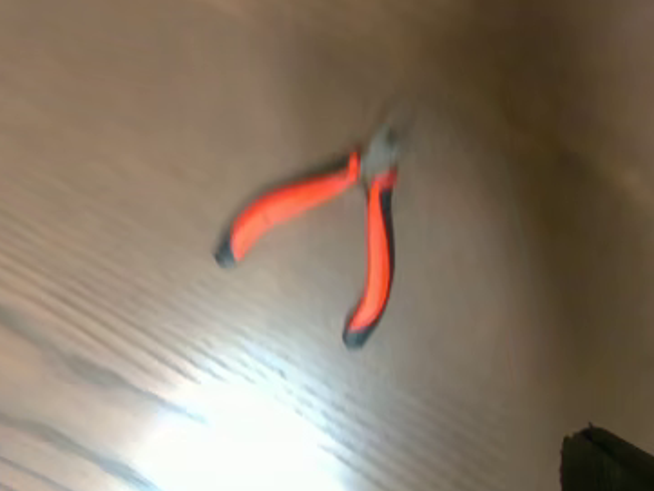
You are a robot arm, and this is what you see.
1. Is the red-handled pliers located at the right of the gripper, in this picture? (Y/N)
Y.
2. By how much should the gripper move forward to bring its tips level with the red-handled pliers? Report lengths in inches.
Approximately 7.9 inches.
